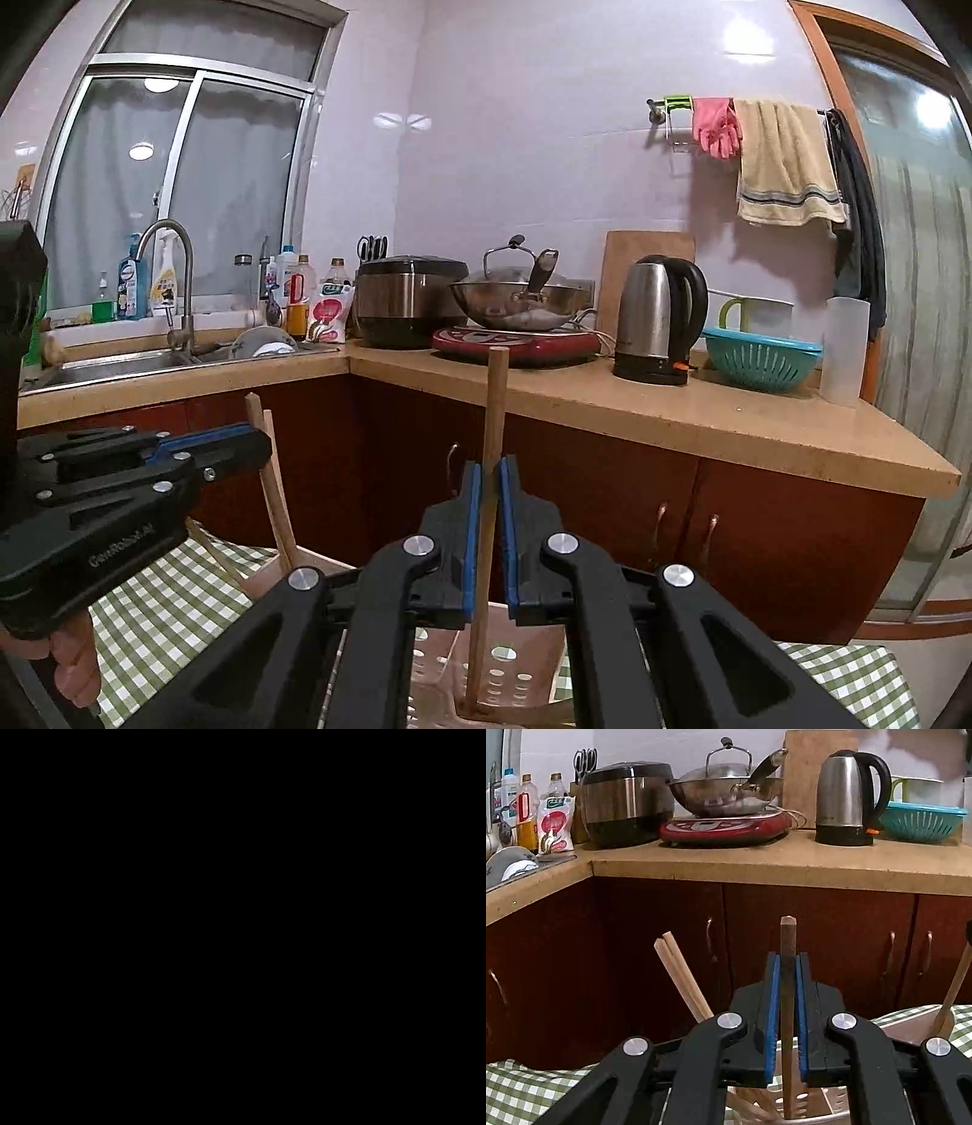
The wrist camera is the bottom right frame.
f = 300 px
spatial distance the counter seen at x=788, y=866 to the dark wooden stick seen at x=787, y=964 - 0.413 meters
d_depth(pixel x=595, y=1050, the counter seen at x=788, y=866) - 0.213 meters
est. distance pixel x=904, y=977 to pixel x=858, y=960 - 0.106 meters
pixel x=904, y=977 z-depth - 0.525 meters
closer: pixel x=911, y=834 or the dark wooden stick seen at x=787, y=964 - the dark wooden stick seen at x=787, y=964
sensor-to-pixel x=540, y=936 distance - 0.562 meters
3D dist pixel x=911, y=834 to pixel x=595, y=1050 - 1.042 meters
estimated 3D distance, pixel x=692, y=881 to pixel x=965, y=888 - 0.518 meters
